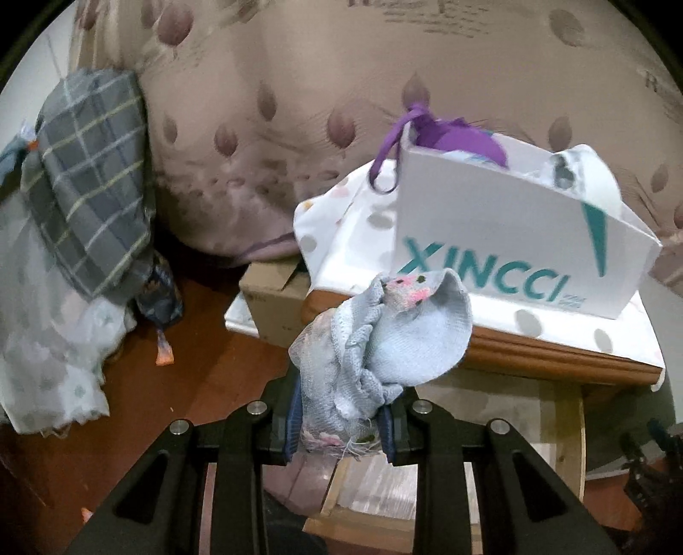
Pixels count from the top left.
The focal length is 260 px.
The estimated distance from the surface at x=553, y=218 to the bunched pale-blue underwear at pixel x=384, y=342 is 6.6 inches.
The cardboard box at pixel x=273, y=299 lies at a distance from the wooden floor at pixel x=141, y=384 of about 21.7 inches.
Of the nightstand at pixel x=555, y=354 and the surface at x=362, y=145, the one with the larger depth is the surface at x=362, y=145.
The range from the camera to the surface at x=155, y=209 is 29.0 inches.
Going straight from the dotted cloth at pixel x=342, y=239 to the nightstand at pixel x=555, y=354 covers 9.2 inches.
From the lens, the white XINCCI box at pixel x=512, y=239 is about 6.6 inches away.
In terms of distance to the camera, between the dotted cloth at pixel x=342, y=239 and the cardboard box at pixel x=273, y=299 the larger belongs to the cardboard box.
